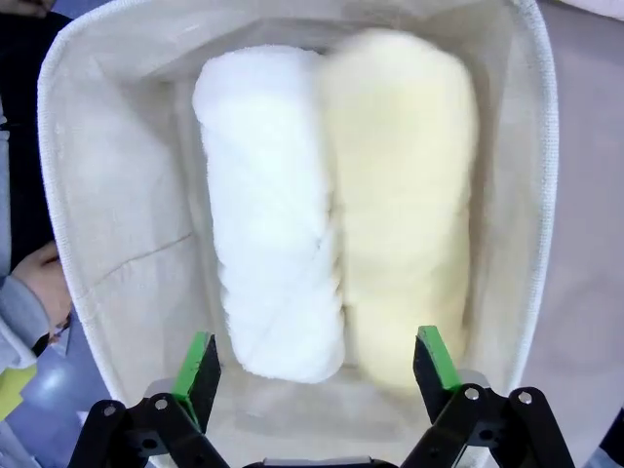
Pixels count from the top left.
**Which is further into the scene, the spot at (x=501, y=146) or the spot at (x=228, y=434)?**
spot at (x=228, y=434)

**does the spot at (x=527, y=170) exceed 0.27 m in distance from the camera**
Nope

**From where the camera sits, does the spot at (x=290, y=278) lie nearer than the spot at (x=269, y=21)?**
Nope

**The spot at (x=501, y=146) from the spot at (x=228, y=434), distance (m)? Number only.**
0.263

**Give me the depth of the spot at (x=280, y=205). I need it in m. Number only.**
0.189

